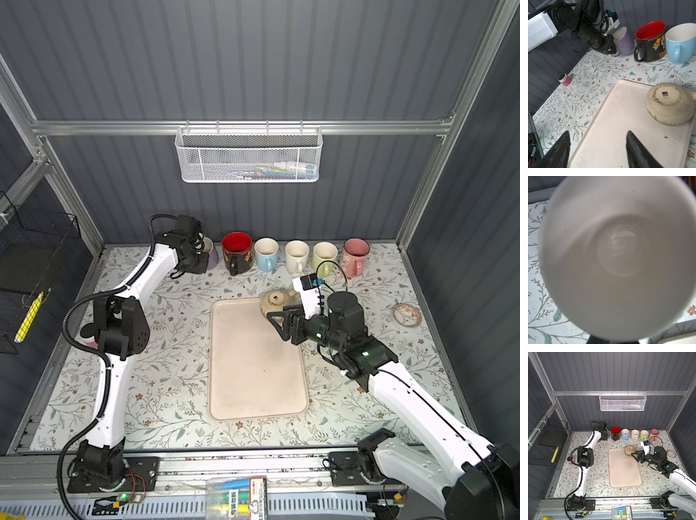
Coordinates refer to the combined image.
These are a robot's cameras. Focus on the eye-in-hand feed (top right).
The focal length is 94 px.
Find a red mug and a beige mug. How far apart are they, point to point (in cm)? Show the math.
Red mug: at (650, 42), depth ≈ 34.2 cm
Beige mug: at (669, 104), depth ≈ 20.6 cm
Difference in the image plane ≈ 18.4 cm
Depth difference = 34.2 - 20.6 = 13.6 cm
Distance = √(difference in the image plane² + depth difference²) = √(18.4² + 13.6²) = 22.9 cm
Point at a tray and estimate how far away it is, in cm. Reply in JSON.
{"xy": [614, 131], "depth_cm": 31.7}
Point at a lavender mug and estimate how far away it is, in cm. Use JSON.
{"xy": [623, 42], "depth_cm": 40.0}
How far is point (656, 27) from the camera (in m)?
0.373
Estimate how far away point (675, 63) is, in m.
0.343
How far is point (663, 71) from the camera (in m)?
0.359
